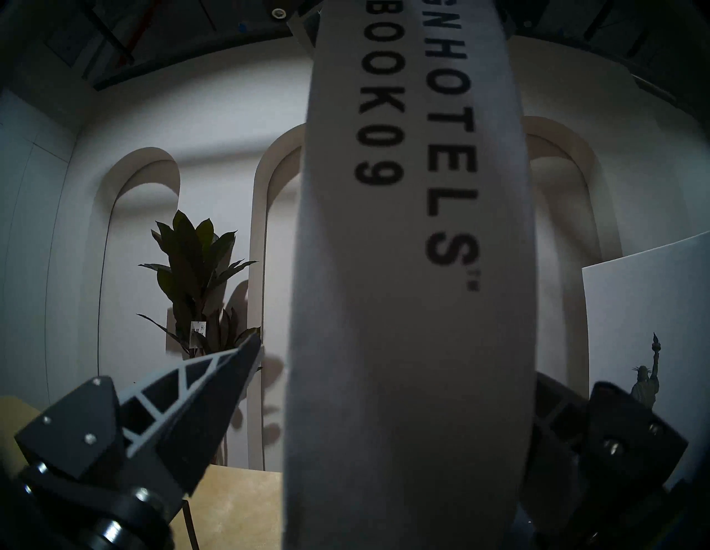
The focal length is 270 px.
ok so the surface at (235, 96) and the surface at (391, 18), which one is further away from the camera in this shot
Format: JSON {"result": "surface at (235, 96)"}
Which of the two, the surface at (135, 206) or the surface at (268, 475), is further from the camera? Format: JSON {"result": "surface at (135, 206)"}
What's the distance to the surface at (192, 157) from the camera position, in m? Format: JSON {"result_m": 1.56}
